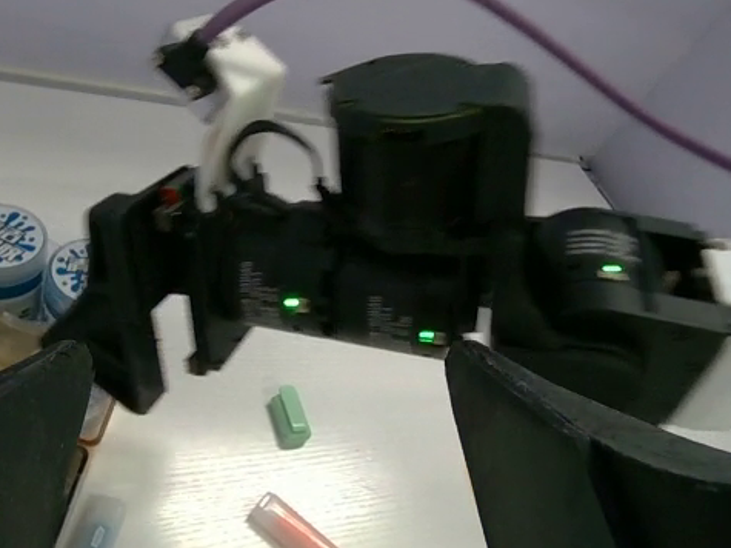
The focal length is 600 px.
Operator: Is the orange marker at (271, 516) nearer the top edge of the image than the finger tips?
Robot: No.
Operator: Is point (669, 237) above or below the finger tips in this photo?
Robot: Above.
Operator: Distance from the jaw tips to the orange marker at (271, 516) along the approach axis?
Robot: 2.3 in.
